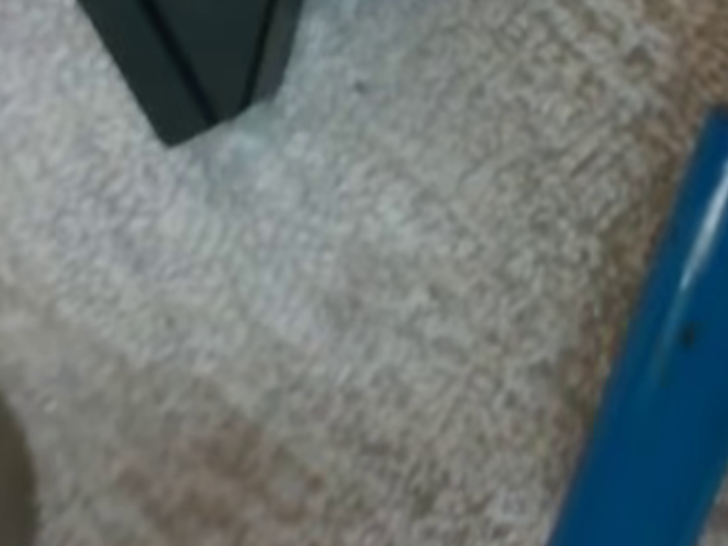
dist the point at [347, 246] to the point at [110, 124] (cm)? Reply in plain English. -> The real-world distance between the point at [347, 246] and the point at [110, 124] is approximately 3.4 cm.
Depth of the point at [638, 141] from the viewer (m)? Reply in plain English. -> Along the camera's viewing axis, the point at [638, 141] is 0.156 m out.
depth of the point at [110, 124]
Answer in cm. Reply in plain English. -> The depth of the point at [110, 124] is 17.0 cm.
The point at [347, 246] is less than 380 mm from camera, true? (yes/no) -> Yes.
